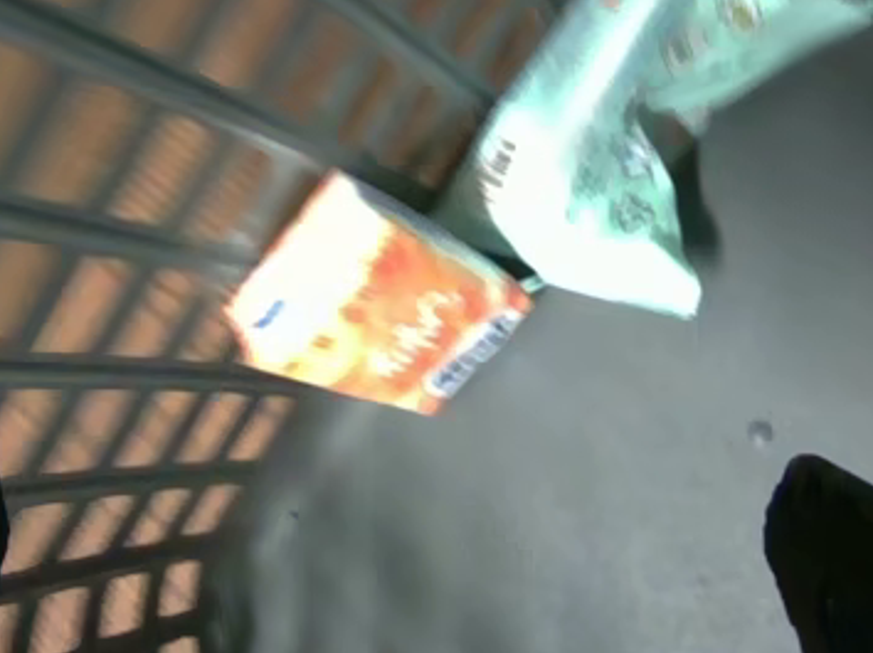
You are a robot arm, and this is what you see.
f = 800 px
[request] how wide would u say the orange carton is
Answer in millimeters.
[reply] Approximately 52mm.
